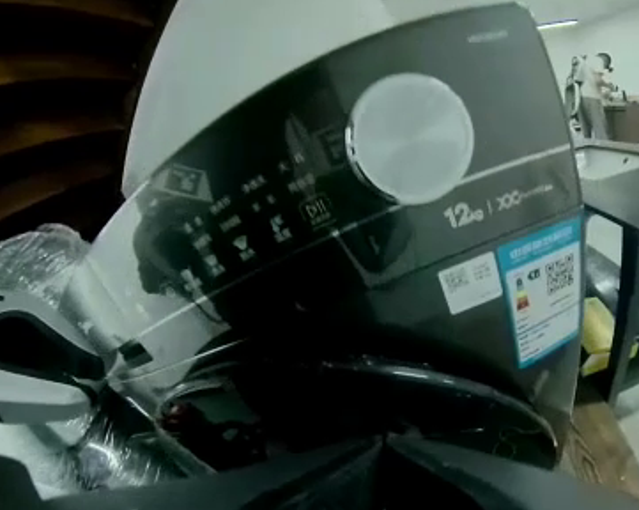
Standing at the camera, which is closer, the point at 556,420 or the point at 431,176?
the point at 431,176

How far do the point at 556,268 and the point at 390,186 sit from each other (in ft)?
0.430

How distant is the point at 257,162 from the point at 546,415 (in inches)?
13.76

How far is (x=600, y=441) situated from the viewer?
0.323 m

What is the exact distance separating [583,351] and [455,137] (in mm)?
799

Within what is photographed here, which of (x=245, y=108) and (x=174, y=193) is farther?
(x=174, y=193)

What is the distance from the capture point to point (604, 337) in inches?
17.74

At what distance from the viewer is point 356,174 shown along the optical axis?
0.149m

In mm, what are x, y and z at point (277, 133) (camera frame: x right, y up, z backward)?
(-25, 68, -153)

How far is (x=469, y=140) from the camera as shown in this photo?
118mm

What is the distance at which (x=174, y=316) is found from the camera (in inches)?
8.54

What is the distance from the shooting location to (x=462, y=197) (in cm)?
13.9

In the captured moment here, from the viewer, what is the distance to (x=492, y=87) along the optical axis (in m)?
0.119

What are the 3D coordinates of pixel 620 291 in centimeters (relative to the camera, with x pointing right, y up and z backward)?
(59.3, -4.2, -32.1)

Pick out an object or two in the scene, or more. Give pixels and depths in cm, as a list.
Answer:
- washing machine (404, 197): 13.2 cm

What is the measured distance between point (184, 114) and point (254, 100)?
0.047 meters

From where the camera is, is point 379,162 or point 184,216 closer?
point 379,162

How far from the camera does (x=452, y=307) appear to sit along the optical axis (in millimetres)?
159
